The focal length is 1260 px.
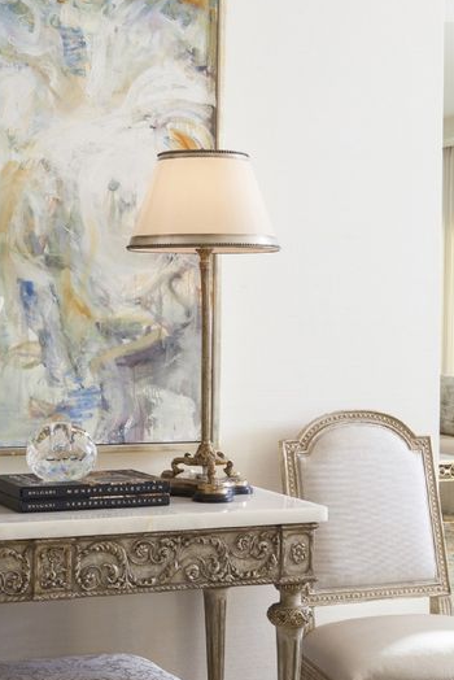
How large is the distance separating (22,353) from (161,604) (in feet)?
2.60

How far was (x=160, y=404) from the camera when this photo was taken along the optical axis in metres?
3.40

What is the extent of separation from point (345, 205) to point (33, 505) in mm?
1419

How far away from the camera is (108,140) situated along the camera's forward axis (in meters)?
3.35

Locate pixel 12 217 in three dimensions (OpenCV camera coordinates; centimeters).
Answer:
(-55, -32, 325)

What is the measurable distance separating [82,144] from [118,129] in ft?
0.36

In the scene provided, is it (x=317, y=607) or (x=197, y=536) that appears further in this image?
(x=317, y=607)

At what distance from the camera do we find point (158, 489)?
2857 mm

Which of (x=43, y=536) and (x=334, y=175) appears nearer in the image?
(x=43, y=536)

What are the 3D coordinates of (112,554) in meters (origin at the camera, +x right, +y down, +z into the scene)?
(-0.25, 0.46, 2.70)

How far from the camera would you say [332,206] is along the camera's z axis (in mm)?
3643

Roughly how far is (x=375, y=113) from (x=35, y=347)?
1.22 m

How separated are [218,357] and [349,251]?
1.74ft

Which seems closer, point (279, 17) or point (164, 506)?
point (164, 506)

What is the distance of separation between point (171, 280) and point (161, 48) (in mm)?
622

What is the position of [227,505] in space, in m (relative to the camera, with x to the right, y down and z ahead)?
(0.00, 0.38, 2.90)

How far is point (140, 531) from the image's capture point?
2707 mm

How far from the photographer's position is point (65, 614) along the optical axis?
131 inches

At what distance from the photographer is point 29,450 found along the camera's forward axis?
2.92 metres

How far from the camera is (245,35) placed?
3.52 meters

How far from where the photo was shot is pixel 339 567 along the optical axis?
3.40m
